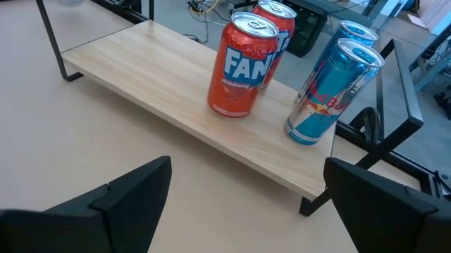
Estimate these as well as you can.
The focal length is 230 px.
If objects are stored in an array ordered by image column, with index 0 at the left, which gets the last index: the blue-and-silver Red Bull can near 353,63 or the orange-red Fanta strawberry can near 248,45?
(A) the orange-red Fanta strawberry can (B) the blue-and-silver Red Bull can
B

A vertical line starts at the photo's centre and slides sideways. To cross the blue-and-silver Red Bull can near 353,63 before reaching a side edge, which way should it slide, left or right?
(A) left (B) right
B

